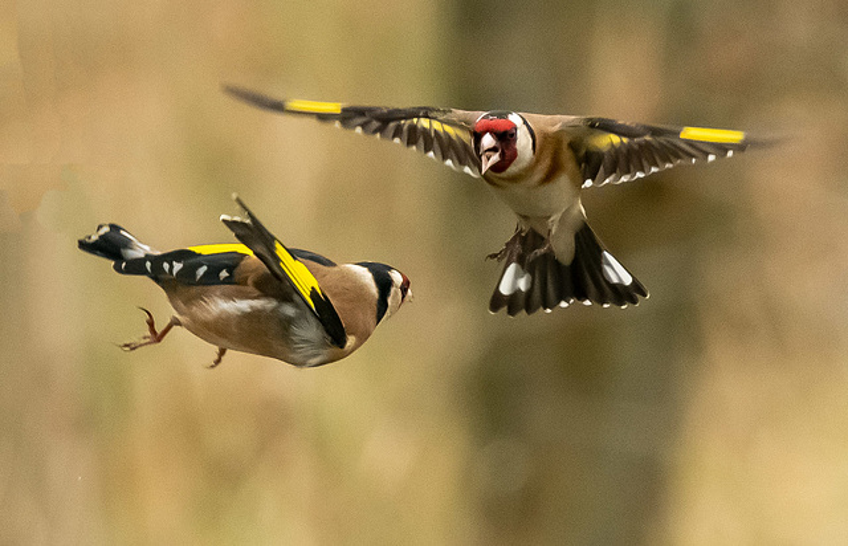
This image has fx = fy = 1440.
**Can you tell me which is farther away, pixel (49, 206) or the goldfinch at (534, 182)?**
Pixel (49, 206).

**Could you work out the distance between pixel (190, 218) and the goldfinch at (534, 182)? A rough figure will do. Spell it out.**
Twenty-six centimetres.

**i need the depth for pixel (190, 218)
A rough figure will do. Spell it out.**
Seventy-nine centimetres.

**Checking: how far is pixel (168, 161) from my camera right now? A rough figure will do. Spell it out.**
Eighty-two centimetres.

